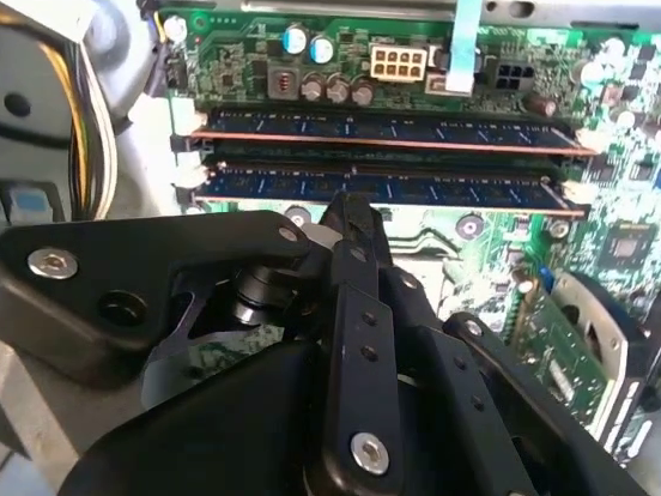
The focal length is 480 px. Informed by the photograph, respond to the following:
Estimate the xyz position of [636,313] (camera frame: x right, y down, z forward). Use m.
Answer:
(0.147, 0.031, 0.224)

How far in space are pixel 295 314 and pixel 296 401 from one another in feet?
0.121

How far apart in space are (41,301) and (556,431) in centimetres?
9.1

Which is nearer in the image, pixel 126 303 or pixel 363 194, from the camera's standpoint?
pixel 126 303

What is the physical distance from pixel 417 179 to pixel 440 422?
11.5 cm

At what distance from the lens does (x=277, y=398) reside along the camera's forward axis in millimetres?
73

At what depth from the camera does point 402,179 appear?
0.178m

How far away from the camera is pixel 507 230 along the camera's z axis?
20.6cm

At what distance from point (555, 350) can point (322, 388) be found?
0.490 feet

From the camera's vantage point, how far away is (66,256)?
2.81 inches

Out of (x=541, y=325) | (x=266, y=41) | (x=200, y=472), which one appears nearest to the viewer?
(x=200, y=472)

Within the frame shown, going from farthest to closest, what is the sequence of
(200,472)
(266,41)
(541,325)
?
(541,325), (266,41), (200,472)

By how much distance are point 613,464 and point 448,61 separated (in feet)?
0.410

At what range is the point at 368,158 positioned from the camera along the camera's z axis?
184 mm

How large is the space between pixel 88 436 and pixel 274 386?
26 mm

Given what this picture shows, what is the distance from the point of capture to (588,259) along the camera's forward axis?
21.2 cm

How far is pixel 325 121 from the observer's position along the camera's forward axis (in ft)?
0.545

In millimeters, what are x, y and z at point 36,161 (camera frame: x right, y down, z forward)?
(-126, -37, 202)

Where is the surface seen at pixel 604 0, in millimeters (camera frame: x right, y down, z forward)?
(101, -91, 170)

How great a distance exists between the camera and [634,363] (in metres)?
0.153

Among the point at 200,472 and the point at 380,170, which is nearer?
the point at 200,472

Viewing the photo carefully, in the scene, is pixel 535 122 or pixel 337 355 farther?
pixel 535 122

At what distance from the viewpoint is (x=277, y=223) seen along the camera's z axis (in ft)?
0.368
